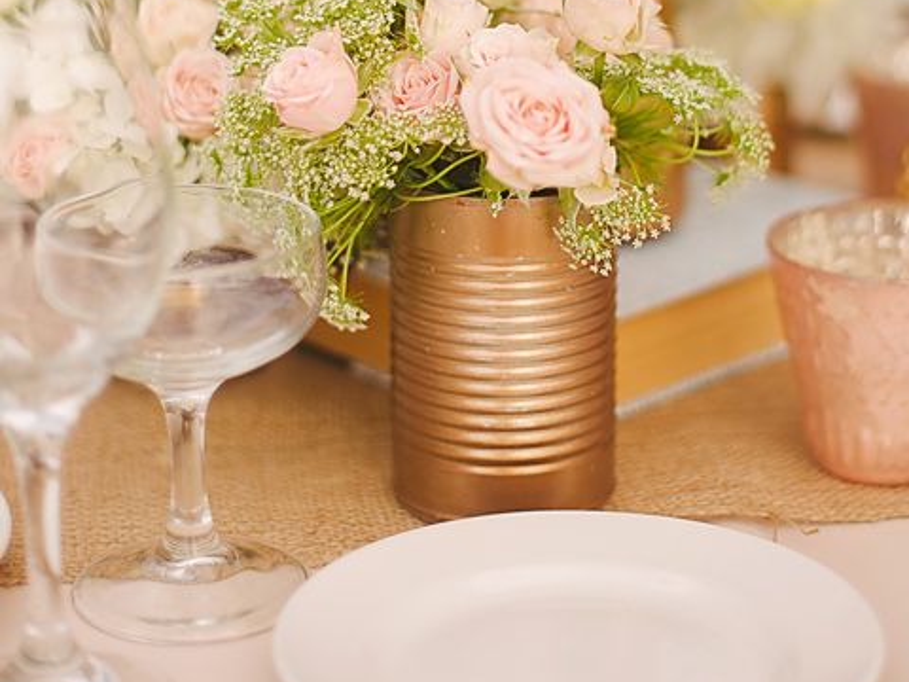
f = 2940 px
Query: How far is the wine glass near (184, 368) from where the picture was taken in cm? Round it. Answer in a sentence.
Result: The wine glass near (184, 368) lies at roughly 90 cm from the camera.
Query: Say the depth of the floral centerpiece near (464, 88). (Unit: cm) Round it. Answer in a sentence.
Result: The floral centerpiece near (464, 88) appears at a camera distance of 93 cm.
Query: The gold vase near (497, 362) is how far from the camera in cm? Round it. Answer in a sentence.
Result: Seen from the camera, the gold vase near (497, 362) lies at a depth of 96 cm.
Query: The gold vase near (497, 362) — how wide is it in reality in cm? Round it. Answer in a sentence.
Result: The width of the gold vase near (497, 362) is 7 cm.
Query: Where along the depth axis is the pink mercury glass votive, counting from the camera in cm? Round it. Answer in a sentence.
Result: The image puts the pink mercury glass votive at a depth of 100 cm.
